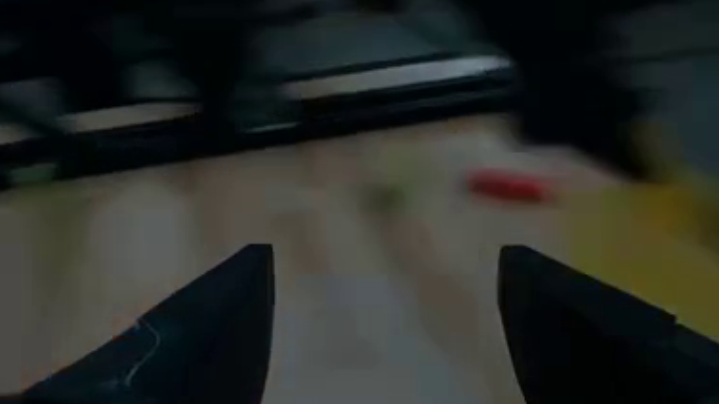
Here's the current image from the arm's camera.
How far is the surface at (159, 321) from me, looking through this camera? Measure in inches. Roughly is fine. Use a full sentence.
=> Measured from the camera, the surface at (159, 321) is 3 in away.
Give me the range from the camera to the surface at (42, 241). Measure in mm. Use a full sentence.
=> Seen from the camera, the surface at (42, 241) lies at a depth of 531 mm.
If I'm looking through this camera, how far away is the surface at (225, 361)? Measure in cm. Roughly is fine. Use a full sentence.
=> The surface at (225, 361) has a depth from the camera of 8 cm.
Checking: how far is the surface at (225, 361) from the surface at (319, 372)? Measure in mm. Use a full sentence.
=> Taking depth into account, the surface at (225, 361) and the surface at (319, 372) are 334 mm apart.
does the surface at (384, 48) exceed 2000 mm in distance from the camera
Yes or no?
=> Yes
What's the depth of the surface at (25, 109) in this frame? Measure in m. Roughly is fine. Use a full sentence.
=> The surface at (25, 109) appears at a camera distance of 0.59 m.
